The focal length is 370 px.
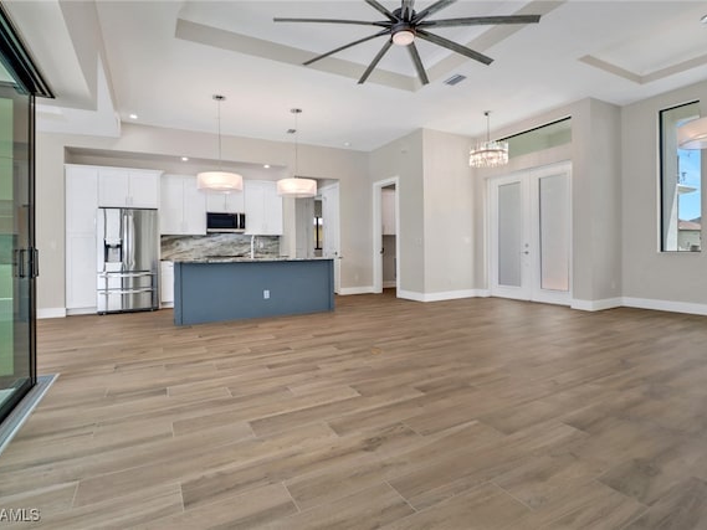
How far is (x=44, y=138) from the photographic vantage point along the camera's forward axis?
5794 mm

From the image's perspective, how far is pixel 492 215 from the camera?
7472 mm

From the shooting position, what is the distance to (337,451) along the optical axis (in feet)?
5.86

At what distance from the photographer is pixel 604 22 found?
3715mm

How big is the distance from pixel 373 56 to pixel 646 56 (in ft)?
11.7

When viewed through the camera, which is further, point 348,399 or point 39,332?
point 39,332

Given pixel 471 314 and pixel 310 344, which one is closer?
pixel 310 344

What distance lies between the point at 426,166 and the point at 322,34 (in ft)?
10.8

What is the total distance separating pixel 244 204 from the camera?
750cm

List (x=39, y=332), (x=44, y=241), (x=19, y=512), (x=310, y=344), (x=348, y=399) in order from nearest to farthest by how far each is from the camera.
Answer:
(x=19, y=512) < (x=348, y=399) < (x=310, y=344) < (x=39, y=332) < (x=44, y=241)

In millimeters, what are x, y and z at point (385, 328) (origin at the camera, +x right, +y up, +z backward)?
(404, -795, -4600)

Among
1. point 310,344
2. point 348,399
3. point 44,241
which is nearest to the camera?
point 348,399

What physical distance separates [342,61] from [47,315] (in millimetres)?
5912

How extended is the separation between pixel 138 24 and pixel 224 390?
12.0 feet

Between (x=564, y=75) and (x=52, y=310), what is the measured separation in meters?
8.30

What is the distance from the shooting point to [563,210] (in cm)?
628

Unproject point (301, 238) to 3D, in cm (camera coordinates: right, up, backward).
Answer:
(-136, 68, -952)

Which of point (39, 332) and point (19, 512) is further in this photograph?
point (39, 332)

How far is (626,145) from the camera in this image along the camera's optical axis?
5.93m

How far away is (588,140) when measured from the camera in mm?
5641

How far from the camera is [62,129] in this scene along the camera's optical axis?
18.9 ft

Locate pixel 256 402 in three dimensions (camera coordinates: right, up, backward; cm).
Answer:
(-63, -89, -238)

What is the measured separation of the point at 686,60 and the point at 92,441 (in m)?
7.43
